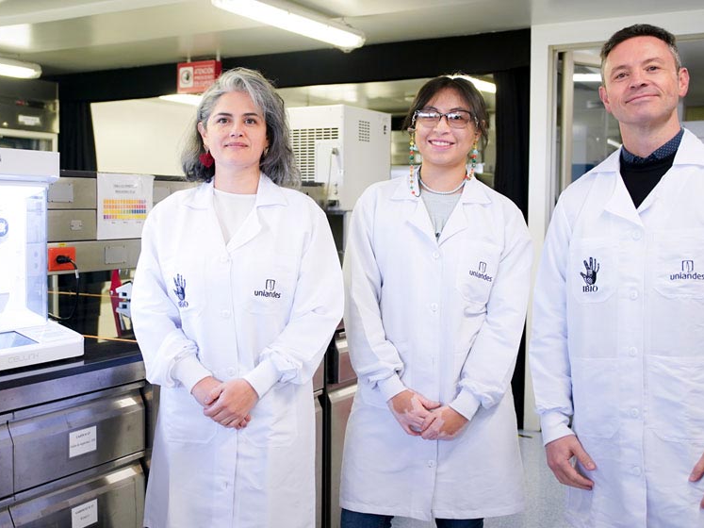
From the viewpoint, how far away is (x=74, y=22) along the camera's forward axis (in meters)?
5.10

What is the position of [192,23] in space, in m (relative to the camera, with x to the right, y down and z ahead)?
(-1.01, -1.53, 5.22)

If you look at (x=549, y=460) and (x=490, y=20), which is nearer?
(x=549, y=460)

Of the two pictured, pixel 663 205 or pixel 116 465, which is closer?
pixel 663 205

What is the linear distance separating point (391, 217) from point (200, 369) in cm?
62

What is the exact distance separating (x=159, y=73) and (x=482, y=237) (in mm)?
5444

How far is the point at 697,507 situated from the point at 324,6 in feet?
12.7

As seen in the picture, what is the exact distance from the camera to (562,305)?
1849 mm

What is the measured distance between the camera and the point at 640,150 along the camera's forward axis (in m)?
1.78

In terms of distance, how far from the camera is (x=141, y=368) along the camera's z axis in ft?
6.80

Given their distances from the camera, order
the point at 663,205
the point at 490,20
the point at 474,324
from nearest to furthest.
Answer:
the point at 663,205 < the point at 474,324 < the point at 490,20

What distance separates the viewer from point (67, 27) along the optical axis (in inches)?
208

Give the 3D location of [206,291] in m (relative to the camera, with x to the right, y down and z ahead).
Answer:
(-0.32, 0.06, 1.84)

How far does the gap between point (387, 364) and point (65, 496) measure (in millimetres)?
813

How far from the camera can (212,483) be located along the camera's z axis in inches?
71.9

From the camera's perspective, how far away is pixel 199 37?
5763 millimetres

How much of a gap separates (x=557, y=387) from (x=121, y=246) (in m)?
2.11

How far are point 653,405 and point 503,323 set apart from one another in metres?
0.43

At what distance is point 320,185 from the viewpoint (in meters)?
3.76

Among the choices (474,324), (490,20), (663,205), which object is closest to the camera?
(663,205)

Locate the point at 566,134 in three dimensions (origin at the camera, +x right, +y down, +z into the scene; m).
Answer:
(1.28, -0.78, 5.14)

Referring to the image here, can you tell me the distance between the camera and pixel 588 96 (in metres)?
5.30
